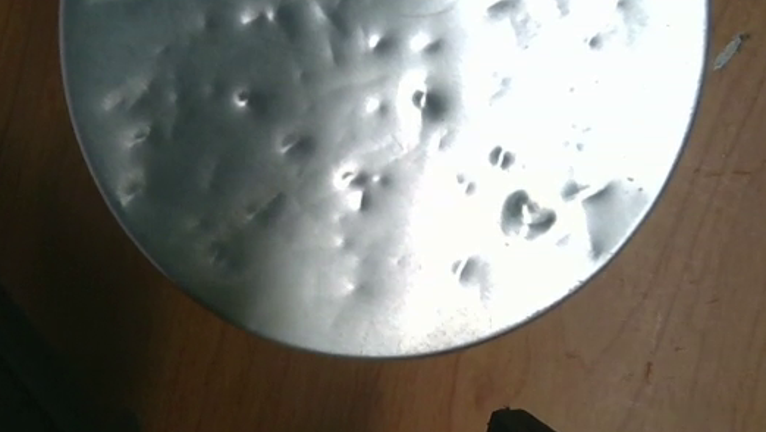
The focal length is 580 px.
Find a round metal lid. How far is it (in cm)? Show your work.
Position in the image: (379, 112)
Opposite edges: (74, 120), (690, 120)
Size in pixels = 690 - 74 = 616 px
Actual size ~ 8.1 cm
Depth = focal length * actual size / size in pixels = 580 * 8.1 / 616 = 7.6 cm
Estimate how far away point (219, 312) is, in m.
0.079
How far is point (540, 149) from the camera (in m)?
0.073
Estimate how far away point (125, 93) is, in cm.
8.0
